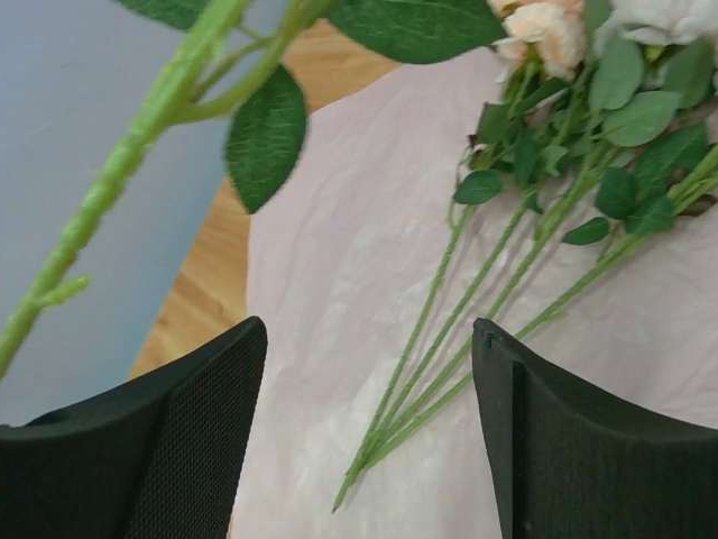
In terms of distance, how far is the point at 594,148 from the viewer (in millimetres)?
302

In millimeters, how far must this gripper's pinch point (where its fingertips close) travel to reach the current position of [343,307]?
282

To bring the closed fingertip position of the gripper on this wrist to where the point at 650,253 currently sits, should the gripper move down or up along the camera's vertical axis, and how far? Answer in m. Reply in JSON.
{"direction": "up", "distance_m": 0.029}

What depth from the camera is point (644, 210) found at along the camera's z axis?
28.1 cm

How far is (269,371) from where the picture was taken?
0.463m

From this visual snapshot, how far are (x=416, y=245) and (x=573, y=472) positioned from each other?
34.0 centimetres

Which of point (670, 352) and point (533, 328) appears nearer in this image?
point (670, 352)

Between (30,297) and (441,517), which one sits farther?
(441,517)

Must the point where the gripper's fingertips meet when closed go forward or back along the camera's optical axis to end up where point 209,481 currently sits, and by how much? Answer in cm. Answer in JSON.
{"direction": "back", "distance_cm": 4.6}

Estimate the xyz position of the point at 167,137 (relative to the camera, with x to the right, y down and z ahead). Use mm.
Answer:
(-234, -163, 606)

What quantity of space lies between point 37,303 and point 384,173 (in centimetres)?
36.7

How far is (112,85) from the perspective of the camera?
1.812ft

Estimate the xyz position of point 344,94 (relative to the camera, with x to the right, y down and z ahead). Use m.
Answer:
(-0.014, -0.191, 0.529)

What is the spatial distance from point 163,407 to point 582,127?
0.327m

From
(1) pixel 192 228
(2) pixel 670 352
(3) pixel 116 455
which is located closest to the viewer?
(3) pixel 116 455

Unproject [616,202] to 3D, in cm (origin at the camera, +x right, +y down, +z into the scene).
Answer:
(16.1, -4.2, 29.0)

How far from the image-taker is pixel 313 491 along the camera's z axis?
39.1cm

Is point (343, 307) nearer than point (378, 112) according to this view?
Yes

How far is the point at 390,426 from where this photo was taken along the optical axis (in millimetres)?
363

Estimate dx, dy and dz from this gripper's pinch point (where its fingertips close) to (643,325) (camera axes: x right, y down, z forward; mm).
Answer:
(167, 15, 128)

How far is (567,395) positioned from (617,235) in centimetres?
25.9

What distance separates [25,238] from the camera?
541 millimetres

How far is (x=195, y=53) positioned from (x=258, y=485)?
0.408m

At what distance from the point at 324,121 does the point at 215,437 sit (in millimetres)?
468

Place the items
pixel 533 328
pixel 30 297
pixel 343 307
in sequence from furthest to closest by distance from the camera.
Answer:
pixel 343 307, pixel 533 328, pixel 30 297

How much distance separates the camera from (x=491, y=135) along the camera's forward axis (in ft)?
1.171

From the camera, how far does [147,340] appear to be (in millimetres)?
611
